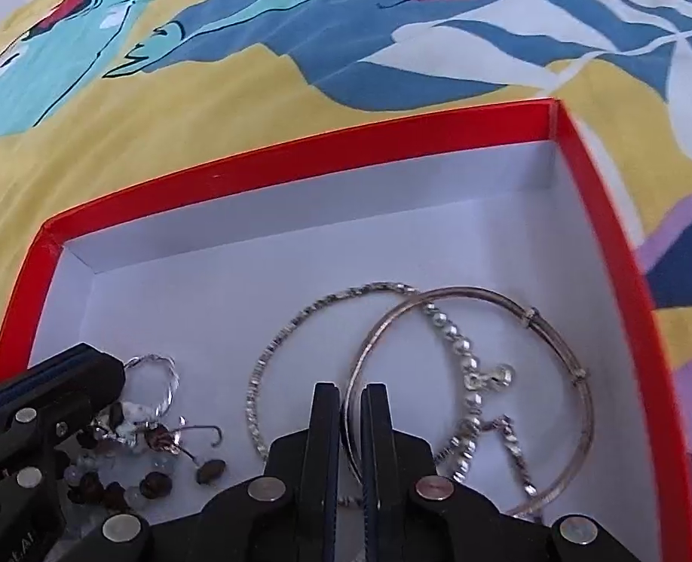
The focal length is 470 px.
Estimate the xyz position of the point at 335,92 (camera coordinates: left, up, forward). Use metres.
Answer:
(0.005, 0.086, 0.201)

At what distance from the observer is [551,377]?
0.393ft

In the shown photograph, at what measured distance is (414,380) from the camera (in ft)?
0.431

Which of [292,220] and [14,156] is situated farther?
[14,156]

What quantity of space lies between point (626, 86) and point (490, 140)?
9.0 cm

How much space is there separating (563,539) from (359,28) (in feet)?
0.832

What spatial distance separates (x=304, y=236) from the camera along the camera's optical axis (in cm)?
16.6

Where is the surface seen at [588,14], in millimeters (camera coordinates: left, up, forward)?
(-125, 138, 188)

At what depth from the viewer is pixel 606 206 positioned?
0.349 feet

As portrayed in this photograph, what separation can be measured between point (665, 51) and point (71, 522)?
0.326 m

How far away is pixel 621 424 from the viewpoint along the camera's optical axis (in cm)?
10.0

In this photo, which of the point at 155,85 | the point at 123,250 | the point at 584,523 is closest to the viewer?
the point at 584,523

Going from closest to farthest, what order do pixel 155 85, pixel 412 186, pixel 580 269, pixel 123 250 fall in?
pixel 580 269
pixel 412 186
pixel 123 250
pixel 155 85

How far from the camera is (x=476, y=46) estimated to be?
0.190 meters

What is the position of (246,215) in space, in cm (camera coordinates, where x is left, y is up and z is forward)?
(3.5, 2.4, 16.3)

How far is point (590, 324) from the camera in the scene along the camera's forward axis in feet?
0.384

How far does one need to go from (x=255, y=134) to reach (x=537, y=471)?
0.176 m

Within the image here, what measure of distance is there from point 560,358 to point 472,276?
0.038m

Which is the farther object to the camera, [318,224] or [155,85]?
[155,85]

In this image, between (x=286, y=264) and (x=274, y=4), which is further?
(x=274, y=4)

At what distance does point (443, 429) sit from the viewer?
0.400 feet

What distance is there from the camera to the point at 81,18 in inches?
17.37

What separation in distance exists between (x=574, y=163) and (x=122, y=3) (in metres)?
0.518
